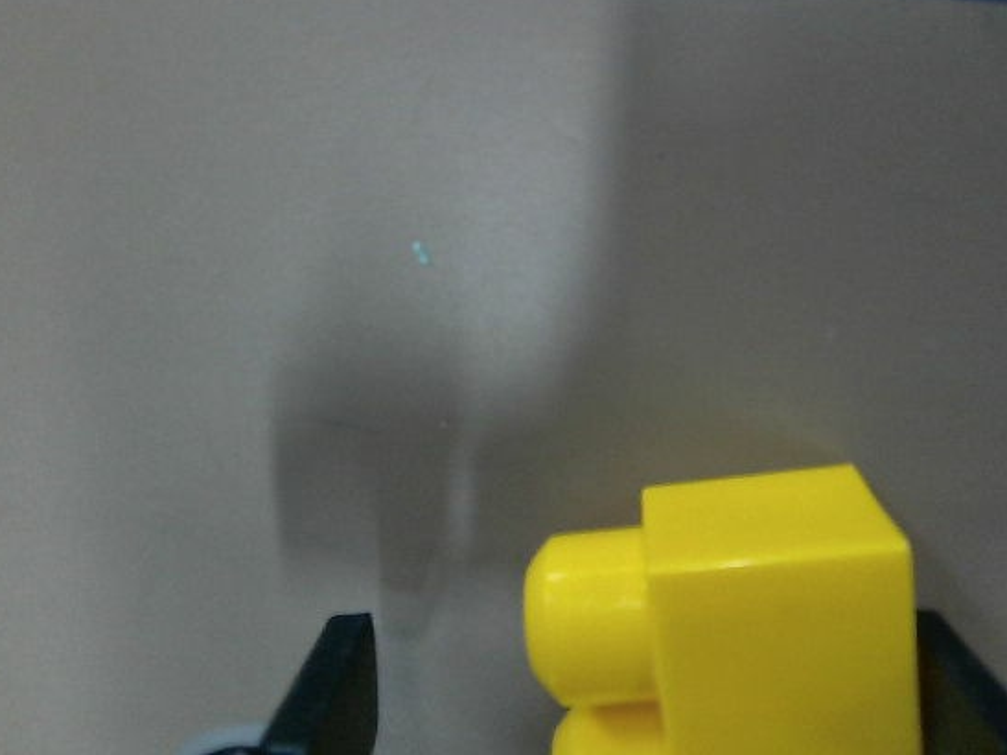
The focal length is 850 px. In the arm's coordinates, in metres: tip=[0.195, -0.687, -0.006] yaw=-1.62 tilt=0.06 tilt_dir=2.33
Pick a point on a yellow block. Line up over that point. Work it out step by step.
Yellow block: at (748, 615)
Where the gripper would land: (638, 622)
Error right in the image ≈ 0.015 m
Error up in the image ≈ 0.020 m
Image right, in the arm's axes = (cos(yaw), sin(yaw)) = (cos(-1.62), sin(-1.62)) = (-0.049, -0.999)
Image up, in the arm's axes = (-sin(yaw), cos(yaw)) = (0.999, -0.049)
Move = error right × image right + error up × image up = 0.015 × (-0.049, -0.999) + 0.020 × (0.999, -0.049) = (0.019, -0.016) m
Target = tip + move = (0.195, -0.687) + (0.019, -0.016) = (0.214, -0.703) m
Length of the move = √(0.019² + (-0.016)²) = 0.025 m
Lined up to begin with (within 0.02 m)? 0.025 ≥ 0.02, so no
